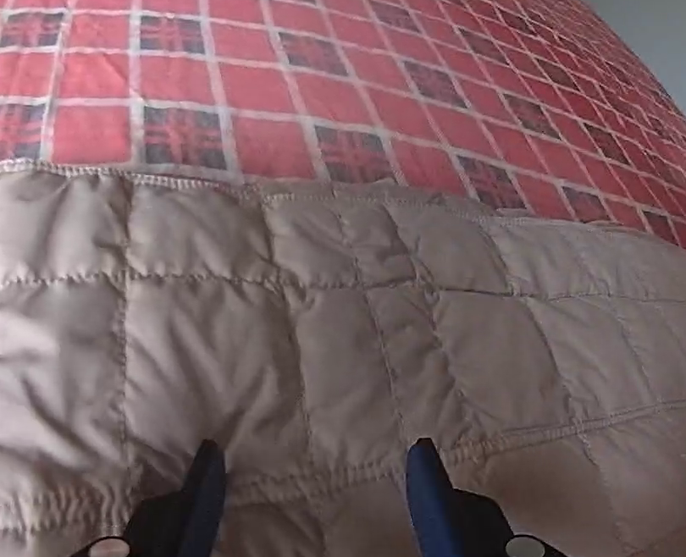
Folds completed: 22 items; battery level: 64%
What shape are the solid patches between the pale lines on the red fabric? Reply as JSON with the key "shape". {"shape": "rectangular"}
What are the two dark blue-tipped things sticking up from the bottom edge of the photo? They are the fingers of the gripper.
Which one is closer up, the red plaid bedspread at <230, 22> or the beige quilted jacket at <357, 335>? the beige quilted jacket
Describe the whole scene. A puffy beige quilted item with stitched seams lies across the lower part of the view. Behind it is a red plaid fabric with pale lines and dark patches, and a bit of plain grey background shows in the top right corner. Two gripper fingers reach in from the bottom.
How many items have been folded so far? So far, 22 items have been folded.
